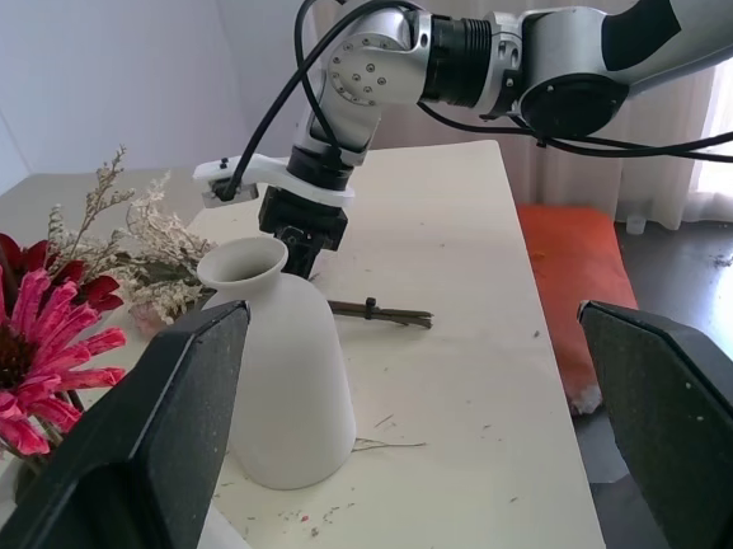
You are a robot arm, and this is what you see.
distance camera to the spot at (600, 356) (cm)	10
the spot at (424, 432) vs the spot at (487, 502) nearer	spot at (487, 502)
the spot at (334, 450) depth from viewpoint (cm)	29
